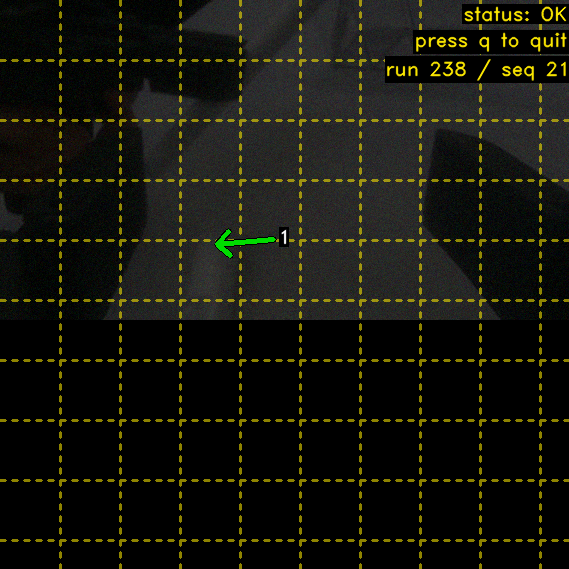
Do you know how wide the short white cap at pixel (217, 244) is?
about 2.2 centimetres
